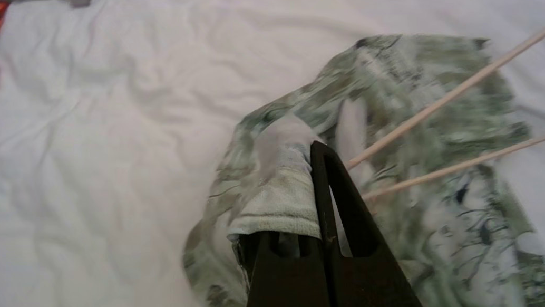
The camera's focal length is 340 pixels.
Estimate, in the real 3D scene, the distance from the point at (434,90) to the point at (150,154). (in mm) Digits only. 333
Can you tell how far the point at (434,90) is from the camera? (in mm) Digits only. 383
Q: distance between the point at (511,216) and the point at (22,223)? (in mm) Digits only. 518
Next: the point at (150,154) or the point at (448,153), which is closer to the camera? point at (448,153)
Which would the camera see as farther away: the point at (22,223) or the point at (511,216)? point at (22,223)
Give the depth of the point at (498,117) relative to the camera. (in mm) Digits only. 368
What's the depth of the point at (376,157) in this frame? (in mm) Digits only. 365
